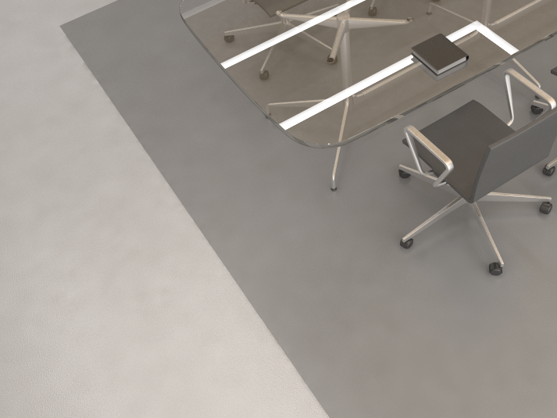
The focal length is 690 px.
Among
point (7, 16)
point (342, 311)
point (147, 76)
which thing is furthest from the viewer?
point (7, 16)

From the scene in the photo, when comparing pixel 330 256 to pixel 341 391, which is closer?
pixel 341 391

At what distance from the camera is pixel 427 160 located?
2956 millimetres

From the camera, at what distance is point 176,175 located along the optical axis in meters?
3.66

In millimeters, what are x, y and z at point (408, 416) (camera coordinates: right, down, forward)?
(511, 815, 2728)

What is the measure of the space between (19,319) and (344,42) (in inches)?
76.7

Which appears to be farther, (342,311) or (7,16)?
(7,16)

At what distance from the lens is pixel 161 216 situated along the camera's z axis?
3.51m

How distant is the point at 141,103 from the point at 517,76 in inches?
83.9

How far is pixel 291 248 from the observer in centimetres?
328

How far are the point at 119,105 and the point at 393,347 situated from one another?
216 centimetres

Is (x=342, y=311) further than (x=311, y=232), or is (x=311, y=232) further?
(x=311, y=232)

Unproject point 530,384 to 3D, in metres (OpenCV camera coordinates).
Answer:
(1.00, 0.70, 2.75)

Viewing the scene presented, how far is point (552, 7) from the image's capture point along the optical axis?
3.02 m

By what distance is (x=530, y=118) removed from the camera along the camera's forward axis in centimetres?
360

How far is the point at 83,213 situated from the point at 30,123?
0.83 m

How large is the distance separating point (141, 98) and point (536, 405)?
8.76 ft

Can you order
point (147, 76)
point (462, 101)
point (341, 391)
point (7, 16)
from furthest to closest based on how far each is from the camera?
point (7, 16)
point (147, 76)
point (462, 101)
point (341, 391)

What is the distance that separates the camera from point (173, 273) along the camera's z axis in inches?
129

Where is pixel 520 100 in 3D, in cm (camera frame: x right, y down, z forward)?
(130, -58, 368)

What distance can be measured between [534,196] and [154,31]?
2577 millimetres

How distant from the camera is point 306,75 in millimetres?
2941

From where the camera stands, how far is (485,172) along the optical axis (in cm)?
262
